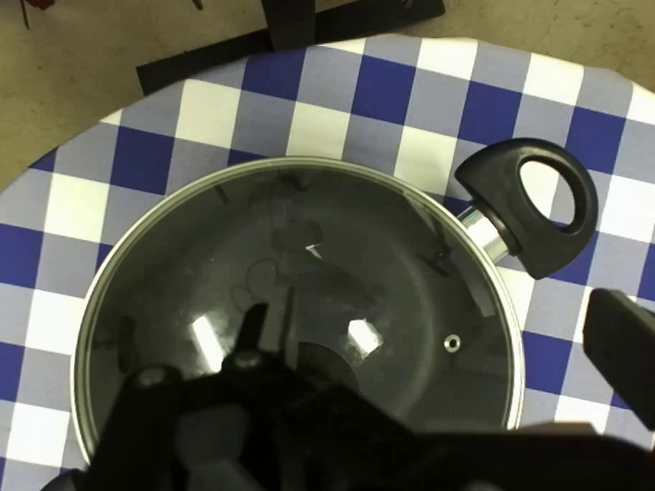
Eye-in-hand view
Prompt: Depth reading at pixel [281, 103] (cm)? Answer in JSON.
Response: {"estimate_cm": 38.1}

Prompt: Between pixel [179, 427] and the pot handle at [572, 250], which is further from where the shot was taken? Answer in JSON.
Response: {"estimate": "pot handle at [572, 250]"}

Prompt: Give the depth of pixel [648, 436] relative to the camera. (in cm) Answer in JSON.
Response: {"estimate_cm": 40.8}

